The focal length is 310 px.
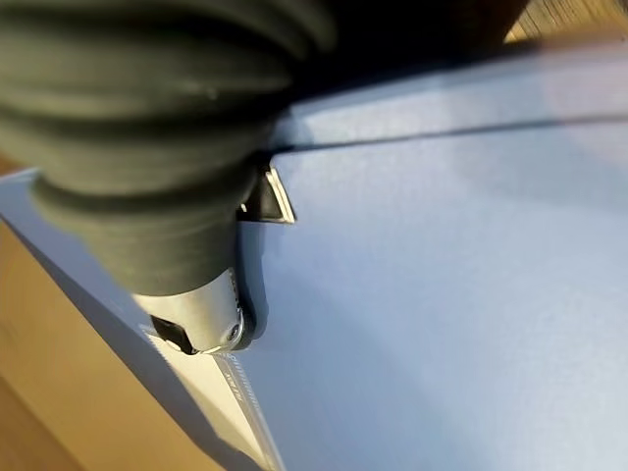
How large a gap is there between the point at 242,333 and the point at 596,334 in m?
0.104

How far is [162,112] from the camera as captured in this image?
0.066 meters

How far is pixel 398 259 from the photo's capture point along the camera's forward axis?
8.1 cm

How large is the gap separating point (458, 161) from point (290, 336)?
87mm

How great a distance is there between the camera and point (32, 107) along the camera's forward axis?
0.063 m

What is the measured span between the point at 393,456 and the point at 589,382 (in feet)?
0.326

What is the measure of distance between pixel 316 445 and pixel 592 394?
115 mm

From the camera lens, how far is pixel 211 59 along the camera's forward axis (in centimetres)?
6.3

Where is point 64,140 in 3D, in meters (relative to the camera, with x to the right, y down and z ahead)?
(-0.052, -0.024, 0.068)

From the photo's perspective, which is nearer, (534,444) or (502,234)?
(502,234)

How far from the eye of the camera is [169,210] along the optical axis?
0.264 feet

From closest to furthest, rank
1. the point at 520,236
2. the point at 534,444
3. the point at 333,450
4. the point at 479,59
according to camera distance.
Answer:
the point at 479,59, the point at 520,236, the point at 534,444, the point at 333,450

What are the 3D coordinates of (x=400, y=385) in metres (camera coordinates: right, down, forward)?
(0.036, 0.048, 0.109)

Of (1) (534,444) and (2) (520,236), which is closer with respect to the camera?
(2) (520,236)

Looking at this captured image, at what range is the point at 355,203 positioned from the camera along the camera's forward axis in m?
0.065

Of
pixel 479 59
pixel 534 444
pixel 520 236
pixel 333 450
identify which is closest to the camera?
pixel 479 59

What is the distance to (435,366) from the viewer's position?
0.088 m

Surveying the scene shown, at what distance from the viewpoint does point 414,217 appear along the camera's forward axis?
0.072m

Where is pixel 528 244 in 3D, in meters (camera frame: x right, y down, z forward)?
(0.048, -0.001, 0.065)

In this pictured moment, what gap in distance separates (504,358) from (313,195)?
0.056 metres

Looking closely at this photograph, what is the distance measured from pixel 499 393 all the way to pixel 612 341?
3.3cm

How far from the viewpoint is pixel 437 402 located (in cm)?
10.6

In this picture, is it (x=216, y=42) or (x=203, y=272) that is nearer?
(x=216, y=42)
